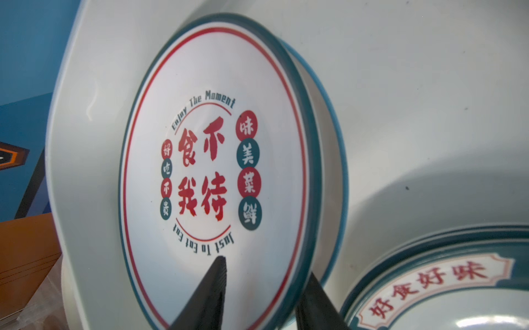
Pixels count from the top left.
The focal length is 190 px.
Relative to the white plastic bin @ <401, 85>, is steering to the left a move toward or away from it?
away from
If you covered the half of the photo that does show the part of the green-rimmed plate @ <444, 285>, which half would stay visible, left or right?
left
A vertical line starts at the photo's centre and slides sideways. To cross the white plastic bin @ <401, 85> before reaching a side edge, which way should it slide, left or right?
right
